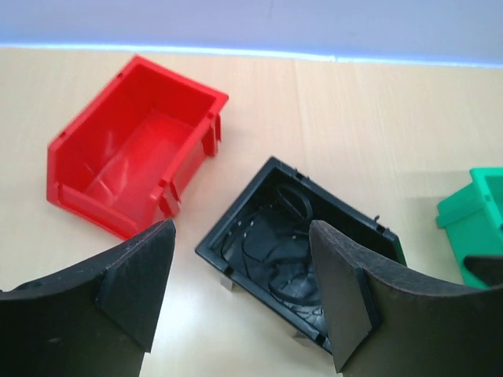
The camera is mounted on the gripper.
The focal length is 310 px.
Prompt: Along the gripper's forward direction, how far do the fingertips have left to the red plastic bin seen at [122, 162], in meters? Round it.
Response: 0.18 meters.

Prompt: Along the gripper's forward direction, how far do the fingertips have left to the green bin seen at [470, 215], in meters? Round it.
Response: 0.10 meters.

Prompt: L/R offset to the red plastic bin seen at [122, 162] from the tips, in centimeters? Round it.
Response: 15 centimeters left.

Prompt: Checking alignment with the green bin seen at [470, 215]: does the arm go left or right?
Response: Right.

